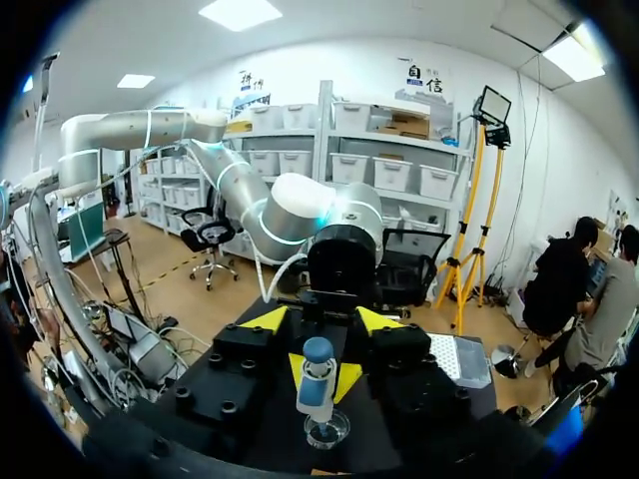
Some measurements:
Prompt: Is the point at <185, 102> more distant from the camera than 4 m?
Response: No.

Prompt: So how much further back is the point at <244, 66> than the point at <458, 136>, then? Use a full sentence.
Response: The camera's distance to the point at <244, 66> is greater than its distance to the point at <458, 136> by 0.43 m.

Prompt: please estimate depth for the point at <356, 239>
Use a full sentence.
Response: In this image, the depth of the point at <356, 239> is roughly 0.18 m.

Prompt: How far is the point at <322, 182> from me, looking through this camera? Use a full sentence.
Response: Seen from the camera, the point at <322, 182> lies at a depth of 1.62 m.

